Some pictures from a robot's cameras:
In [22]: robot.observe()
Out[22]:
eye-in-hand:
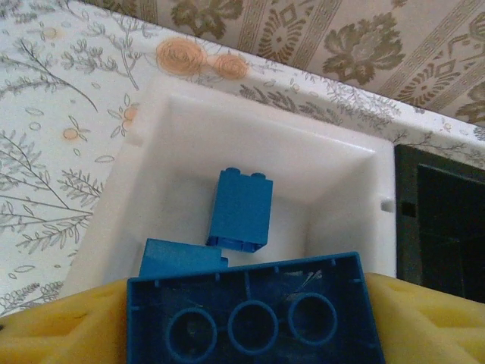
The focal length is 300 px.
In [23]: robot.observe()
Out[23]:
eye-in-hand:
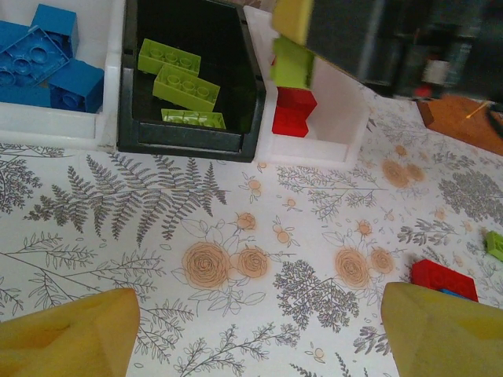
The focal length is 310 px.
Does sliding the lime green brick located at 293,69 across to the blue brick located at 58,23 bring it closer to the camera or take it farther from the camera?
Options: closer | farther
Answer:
farther
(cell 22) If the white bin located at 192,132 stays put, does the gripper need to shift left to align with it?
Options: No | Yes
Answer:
Yes
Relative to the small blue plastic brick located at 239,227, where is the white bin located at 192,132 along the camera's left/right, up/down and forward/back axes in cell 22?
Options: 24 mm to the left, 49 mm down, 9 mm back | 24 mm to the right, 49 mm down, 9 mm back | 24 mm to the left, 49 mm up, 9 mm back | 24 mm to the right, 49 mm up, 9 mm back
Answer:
24 mm to the left, 49 mm up, 9 mm back
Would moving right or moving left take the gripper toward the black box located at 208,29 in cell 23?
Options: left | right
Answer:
left
